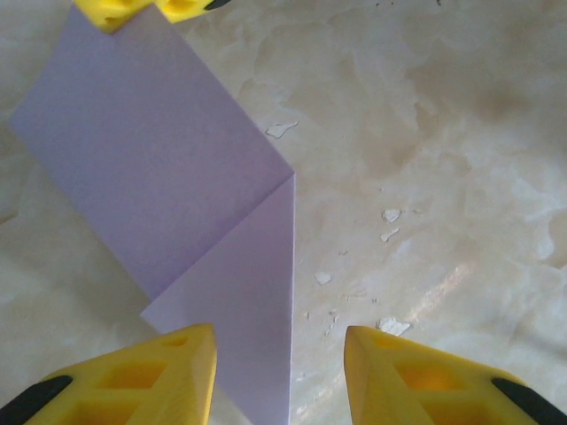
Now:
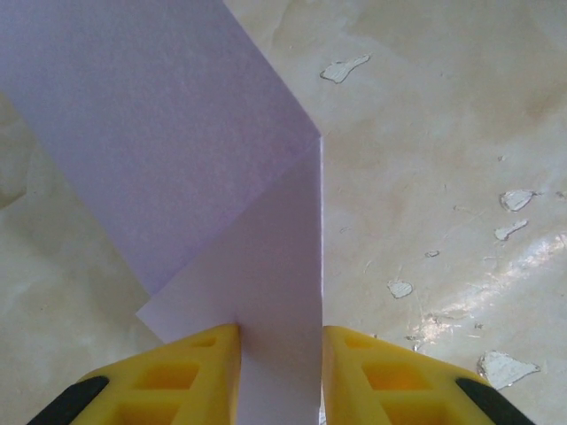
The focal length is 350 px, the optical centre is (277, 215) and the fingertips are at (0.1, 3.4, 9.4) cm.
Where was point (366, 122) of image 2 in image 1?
[297, 164]
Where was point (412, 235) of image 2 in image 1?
[329, 240]
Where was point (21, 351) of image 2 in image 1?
[0, 357]
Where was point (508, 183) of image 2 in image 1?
[386, 205]
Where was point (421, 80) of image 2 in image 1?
[330, 138]
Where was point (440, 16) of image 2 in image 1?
[340, 100]
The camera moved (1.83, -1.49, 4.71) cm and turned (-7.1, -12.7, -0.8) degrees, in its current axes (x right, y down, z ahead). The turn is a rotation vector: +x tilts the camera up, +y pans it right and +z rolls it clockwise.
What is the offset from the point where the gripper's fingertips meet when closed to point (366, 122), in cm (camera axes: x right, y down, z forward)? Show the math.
Same point in image 1: (297, 164)
Lens distortion: small
Corrected for the turn = (297, 164) rotated by (7.1, 12.7, 0.8) degrees = (380, 116)
Shift in x = 380 - 366 = 14 px
Pixels from centre = 380 - 277 = 103 px
Depth = (focal length × move right - pixels from centre × move ahead) / shift = (350 × 1.83 - 103 × 4.71) / 14 = (640.5 - 485.13) / 14 = 155.37 / 14 = 11.1 cm
Right of the camera = (x - centre x) × depth / focal length = (366 - 277) × 11.1 / 350 = 2.8 cm
Down from the camera = (y - centre y) × depth / focal length = (122 - 215) × 11.1 / 350 = -2.9 cm
From the fingertips = (right, down, depth) - fingertips = (2.8, -2.9, 11.1) - (0.1, 3.4, 9.4) = (2.7, -6.3, 1.7) cm
Between the fingers? no
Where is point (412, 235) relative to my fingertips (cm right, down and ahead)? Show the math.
Same point in image 1: (329, 240)
Lens distortion: small
Corrected for the turn = (329, 240) rotated by (7.1, 12.7, 0.8) degrees = (412, 198)
Shift in y = 198 - 235 = -37 px
Pixels from centre = 198 - 215 = -17 px
Depth = (focal length × move down - pixels from centre × move ahead) / shift = (350 × (-1.49) - (-17) × 4.71) / (-37) = (-521.5 - (-80.07)) / (-37) = -441.43 / (-37) = 11.9 cm
Right of the camera = (x - centre x) × depth / focal length = (412 - 277) × 11.9 / 350 = 4.6 cm
Down from the camera = (y - centre y) × depth / focal length = (235 - 215) × 11.9 / 350 = 0.7 cm
From the fingertips = (right, down, depth) - fingertips = (4.6, 0.7, 11.9) - (0.1, 3.4, 9.4) = (4.5, -2.7, 2.5) cm
Between the fingers? no
